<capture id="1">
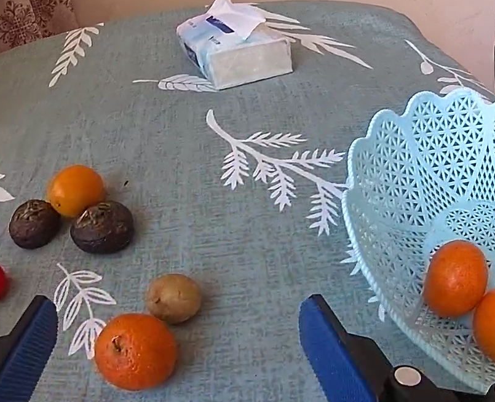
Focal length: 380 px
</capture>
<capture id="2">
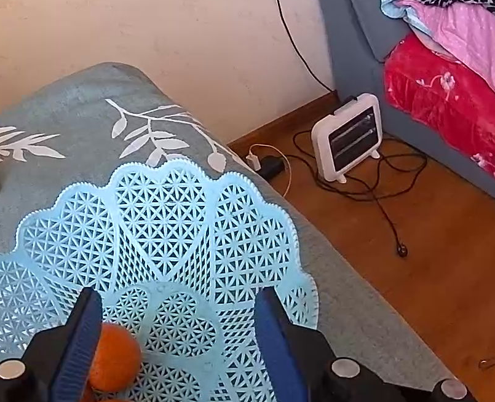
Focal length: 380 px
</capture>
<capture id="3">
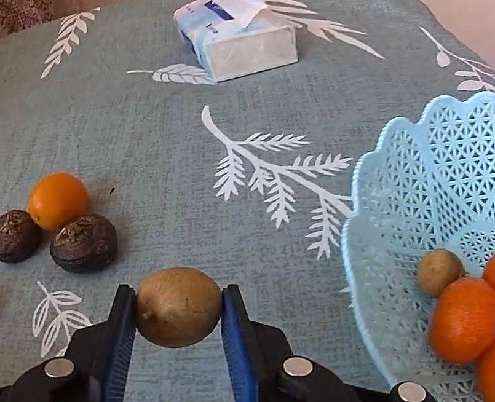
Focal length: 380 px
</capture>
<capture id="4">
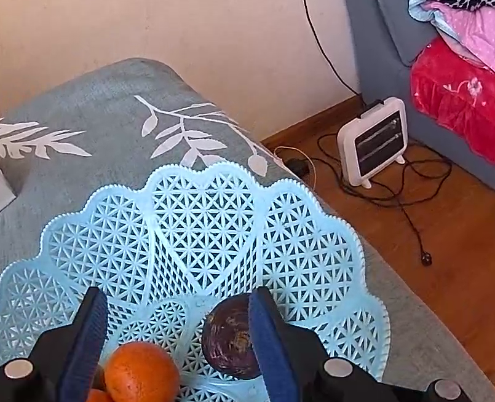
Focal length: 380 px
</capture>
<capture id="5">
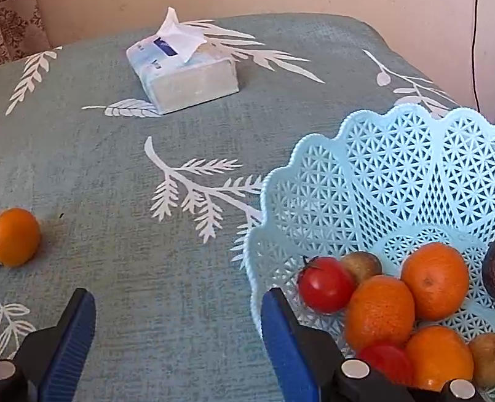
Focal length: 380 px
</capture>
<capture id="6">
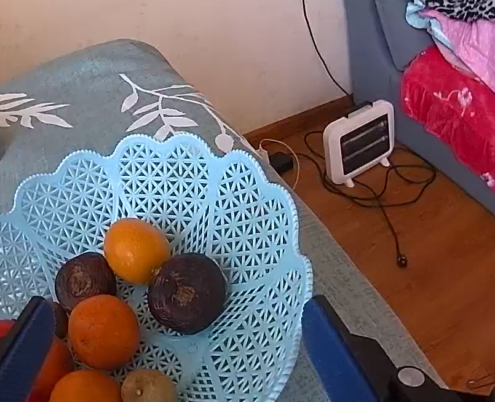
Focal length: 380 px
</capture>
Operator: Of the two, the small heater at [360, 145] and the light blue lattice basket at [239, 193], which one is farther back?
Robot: The small heater.
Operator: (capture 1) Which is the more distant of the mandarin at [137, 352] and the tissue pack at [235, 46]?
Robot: The tissue pack.
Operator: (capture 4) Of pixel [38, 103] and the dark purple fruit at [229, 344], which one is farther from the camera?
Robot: Pixel [38, 103].
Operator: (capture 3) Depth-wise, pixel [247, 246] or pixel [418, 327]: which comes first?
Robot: Pixel [418, 327].
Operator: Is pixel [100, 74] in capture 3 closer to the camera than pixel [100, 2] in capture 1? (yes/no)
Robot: Yes.
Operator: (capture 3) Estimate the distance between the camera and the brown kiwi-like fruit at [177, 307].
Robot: 10.5 centimetres.
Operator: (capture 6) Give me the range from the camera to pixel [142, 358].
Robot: 18.3 centimetres.
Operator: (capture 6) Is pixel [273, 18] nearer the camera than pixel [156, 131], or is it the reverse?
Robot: Pixel [156, 131].
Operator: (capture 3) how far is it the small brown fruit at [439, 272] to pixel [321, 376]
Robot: 12.0 centimetres.
